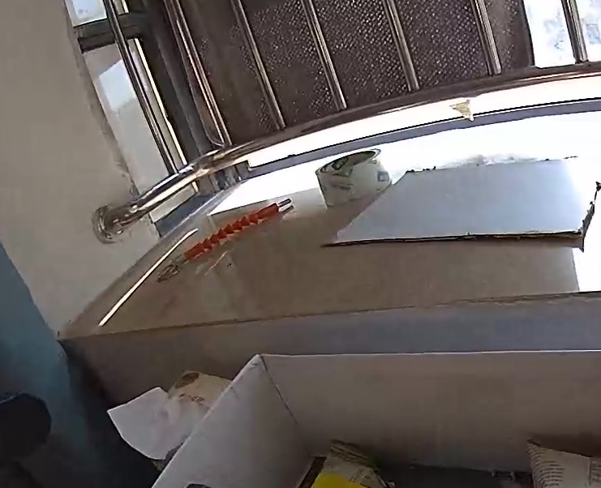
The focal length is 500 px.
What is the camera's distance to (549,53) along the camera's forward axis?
0.626 meters

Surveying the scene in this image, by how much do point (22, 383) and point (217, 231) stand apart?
0.387 meters

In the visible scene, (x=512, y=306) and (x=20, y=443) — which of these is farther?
(x=512, y=306)

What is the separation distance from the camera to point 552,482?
0.773ft

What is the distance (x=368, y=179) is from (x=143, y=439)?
0.424 metres

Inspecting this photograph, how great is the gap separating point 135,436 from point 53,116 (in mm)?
585

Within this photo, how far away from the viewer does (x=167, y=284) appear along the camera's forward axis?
66.8cm

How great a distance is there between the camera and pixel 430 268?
0.413 m

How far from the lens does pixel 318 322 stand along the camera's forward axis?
16.52 inches

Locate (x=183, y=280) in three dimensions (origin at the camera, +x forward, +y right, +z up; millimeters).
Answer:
(653, -156, -43)

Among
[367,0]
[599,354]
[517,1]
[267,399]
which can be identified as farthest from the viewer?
[367,0]

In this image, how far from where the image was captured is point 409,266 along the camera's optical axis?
431 mm

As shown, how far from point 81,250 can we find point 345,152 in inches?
20.01

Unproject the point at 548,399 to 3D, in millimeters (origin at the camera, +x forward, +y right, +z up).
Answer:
(267, 151, -93)

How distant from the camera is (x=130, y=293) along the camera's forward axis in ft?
2.367

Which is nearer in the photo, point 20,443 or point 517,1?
point 20,443

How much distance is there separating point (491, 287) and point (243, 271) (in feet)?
1.030

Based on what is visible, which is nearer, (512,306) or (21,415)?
(21,415)

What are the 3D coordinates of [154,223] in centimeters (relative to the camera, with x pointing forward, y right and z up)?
(93.1, -28.1, 4.8)

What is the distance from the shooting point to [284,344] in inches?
17.62

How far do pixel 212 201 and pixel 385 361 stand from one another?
2.565ft

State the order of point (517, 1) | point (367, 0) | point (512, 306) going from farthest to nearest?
point (367, 0) > point (517, 1) > point (512, 306)

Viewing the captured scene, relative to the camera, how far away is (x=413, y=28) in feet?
2.294
